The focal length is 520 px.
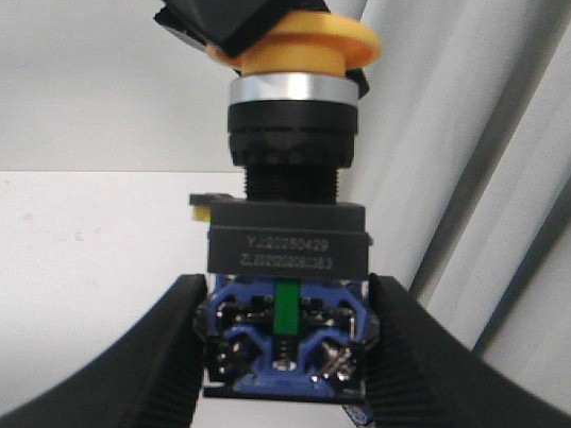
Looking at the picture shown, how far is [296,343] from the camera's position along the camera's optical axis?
0.326 ft

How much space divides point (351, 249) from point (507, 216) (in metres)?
0.436

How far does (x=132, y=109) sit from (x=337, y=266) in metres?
0.783

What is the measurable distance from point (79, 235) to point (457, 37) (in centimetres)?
55.1

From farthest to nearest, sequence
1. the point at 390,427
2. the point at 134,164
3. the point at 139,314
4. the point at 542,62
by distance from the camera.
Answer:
the point at 134,164 → the point at 139,314 → the point at 542,62 → the point at 390,427

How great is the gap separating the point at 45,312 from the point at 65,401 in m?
0.619

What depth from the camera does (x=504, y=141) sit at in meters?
0.521

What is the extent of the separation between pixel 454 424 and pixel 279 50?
0.072 m

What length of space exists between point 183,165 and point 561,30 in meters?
0.638

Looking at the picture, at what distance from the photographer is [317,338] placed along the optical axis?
0.325ft

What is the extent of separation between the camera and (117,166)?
0.874 meters

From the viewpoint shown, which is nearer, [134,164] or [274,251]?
[274,251]

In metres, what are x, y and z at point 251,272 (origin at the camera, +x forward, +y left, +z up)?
(0.099, 0.006, -0.011)

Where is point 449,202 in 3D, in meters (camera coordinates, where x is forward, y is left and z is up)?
(0.586, -0.183, 0.013)

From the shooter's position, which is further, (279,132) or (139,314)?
(139,314)

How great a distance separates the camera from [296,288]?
0.099 meters

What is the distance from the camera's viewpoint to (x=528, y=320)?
509 mm

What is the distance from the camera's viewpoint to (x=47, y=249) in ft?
2.310

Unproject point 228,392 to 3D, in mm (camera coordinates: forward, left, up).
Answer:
(101, 11, -34)

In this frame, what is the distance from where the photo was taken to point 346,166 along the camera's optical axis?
10.7 centimetres

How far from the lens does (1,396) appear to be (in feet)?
1.749

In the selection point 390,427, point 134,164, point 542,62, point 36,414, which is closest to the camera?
point 36,414
